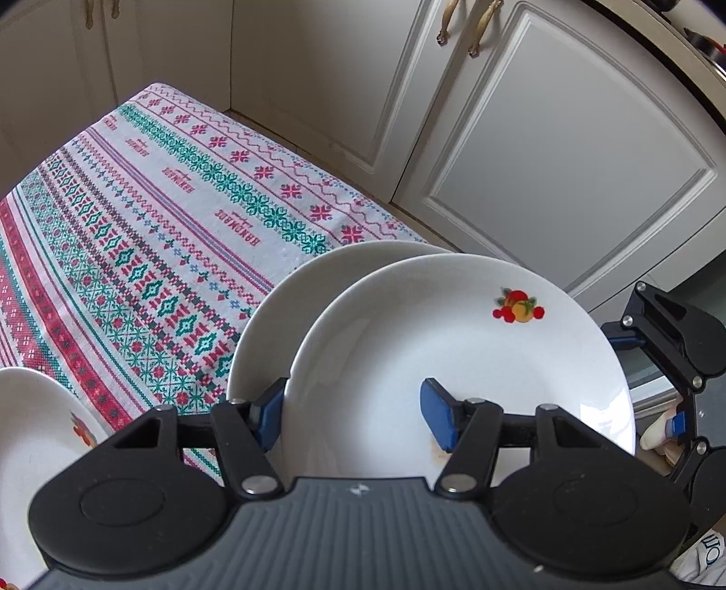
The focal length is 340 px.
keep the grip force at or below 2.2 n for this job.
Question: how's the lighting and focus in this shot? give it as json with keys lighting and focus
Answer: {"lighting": "bright", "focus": "mostly sharp"}

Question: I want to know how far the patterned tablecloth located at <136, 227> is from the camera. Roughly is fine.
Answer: 0.20 meters

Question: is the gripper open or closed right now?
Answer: it looks open, with a clear gap between the two fingertips.

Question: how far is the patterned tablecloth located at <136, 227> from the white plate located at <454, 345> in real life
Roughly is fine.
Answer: 0.22 meters

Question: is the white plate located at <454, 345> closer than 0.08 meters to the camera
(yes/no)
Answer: No

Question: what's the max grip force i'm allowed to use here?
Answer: 2.2 n

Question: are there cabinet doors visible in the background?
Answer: yes, there are pale cabinet doors at the top of the photo.

